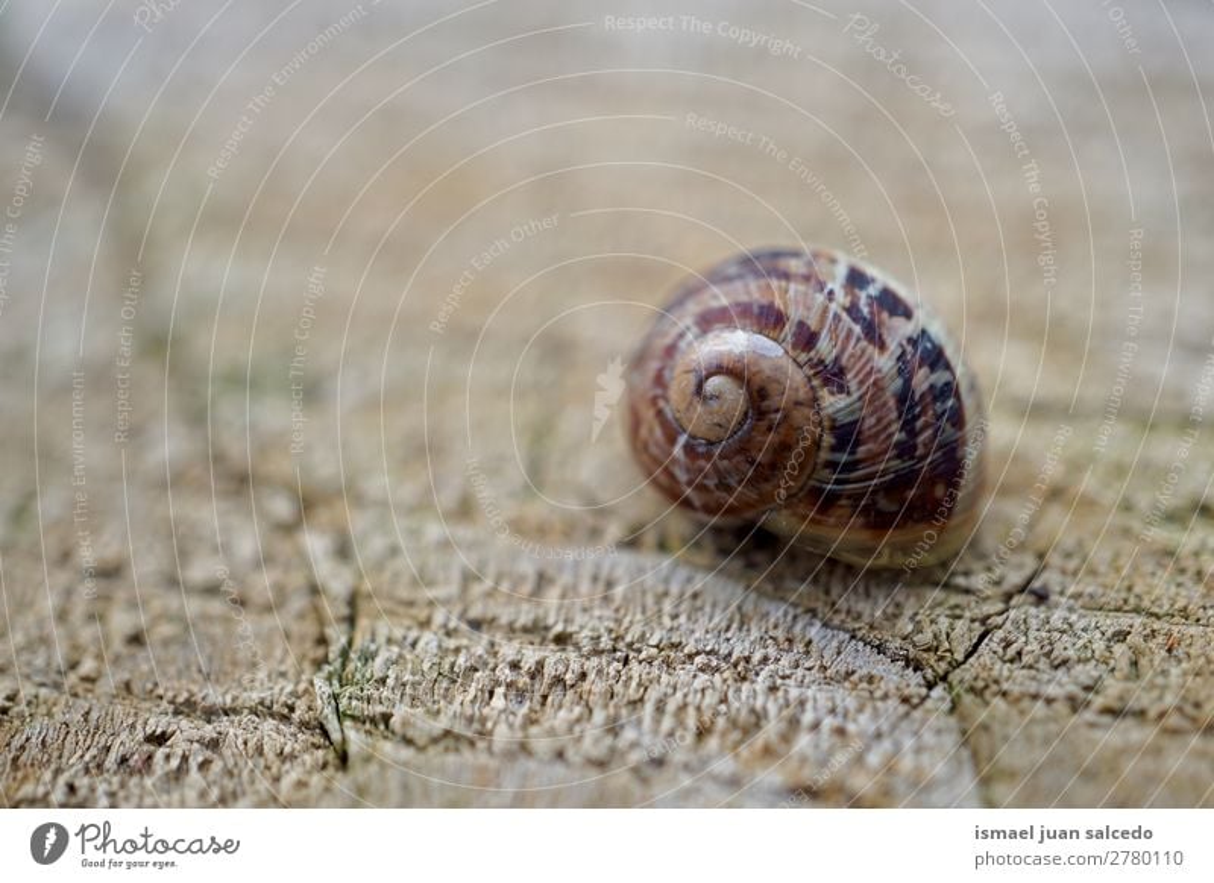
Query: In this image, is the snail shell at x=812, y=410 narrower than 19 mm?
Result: no
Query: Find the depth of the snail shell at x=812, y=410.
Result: 108 mm
